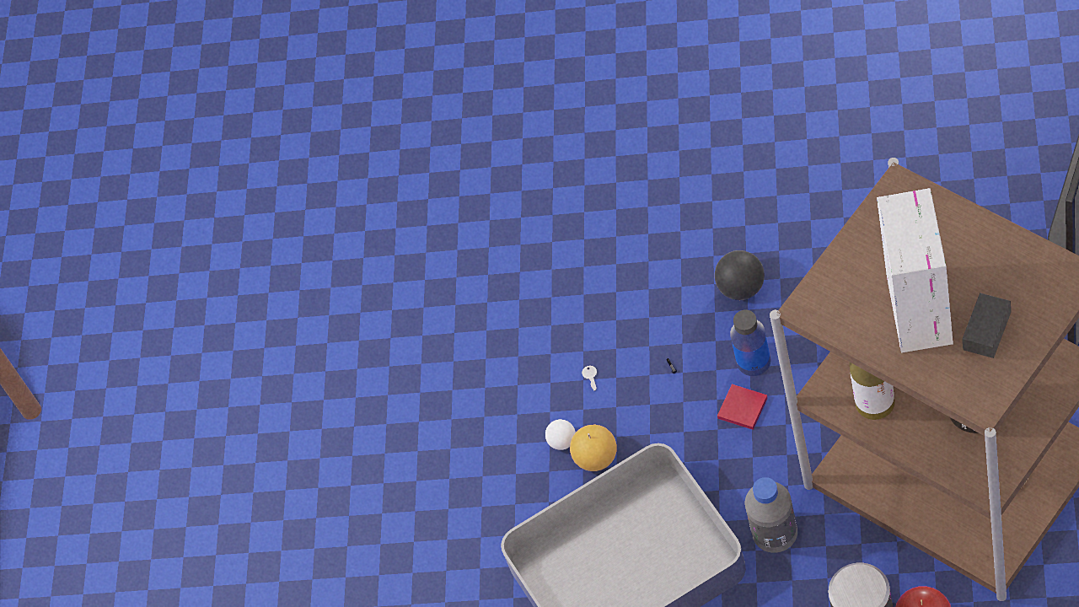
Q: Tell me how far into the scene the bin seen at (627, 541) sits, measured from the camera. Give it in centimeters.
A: 341 centimeters
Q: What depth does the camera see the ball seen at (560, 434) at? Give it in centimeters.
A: 346 centimeters
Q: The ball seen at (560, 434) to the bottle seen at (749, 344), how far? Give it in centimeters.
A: 27 centimeters
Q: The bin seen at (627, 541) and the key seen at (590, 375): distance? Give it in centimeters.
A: 25 centimeters
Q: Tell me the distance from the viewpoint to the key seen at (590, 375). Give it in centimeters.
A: 354 centimeters
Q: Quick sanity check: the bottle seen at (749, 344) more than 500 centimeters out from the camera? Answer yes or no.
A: no
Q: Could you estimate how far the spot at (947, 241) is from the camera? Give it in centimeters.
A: 305 centimeters
